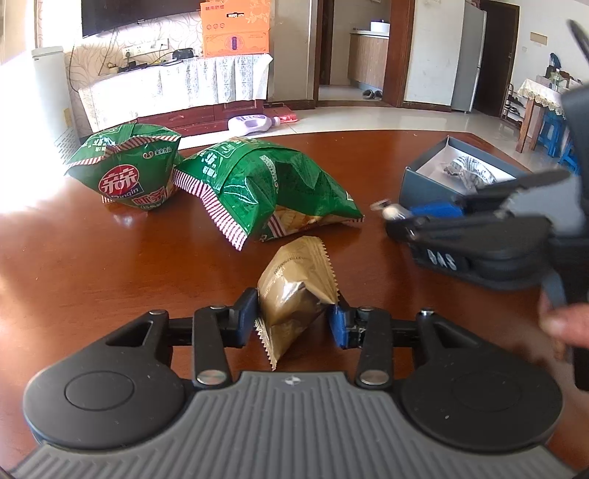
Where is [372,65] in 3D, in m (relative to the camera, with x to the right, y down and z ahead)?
(0.927, -1.960, 2.767)

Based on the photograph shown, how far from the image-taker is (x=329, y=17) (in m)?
2.712

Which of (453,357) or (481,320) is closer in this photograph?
(453,357)

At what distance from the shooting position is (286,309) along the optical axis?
0.118 meters

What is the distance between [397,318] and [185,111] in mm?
1746

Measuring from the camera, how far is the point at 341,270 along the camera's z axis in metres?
0.196

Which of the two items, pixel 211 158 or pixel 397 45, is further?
pixel 397 45

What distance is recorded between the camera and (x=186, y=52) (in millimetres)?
1542

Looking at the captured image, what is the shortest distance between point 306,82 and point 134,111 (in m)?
1.348

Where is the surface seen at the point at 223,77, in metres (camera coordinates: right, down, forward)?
(-0.429, -0.919, 1.451)

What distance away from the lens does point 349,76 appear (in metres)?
3.293

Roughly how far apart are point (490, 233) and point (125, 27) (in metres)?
2.252

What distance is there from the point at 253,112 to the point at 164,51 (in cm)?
86.0

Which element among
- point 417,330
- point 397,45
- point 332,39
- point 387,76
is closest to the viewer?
point 417,330

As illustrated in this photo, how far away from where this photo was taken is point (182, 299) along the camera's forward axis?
170 mm

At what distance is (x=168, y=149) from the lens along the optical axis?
18.5 cm

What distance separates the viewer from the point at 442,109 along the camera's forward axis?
2686 mm

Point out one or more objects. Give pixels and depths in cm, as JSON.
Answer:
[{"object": "red-brown tabletop", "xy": [110, 265], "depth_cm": 18.8}, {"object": "gold snack packet", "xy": [295, 295], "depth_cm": 11.7}]
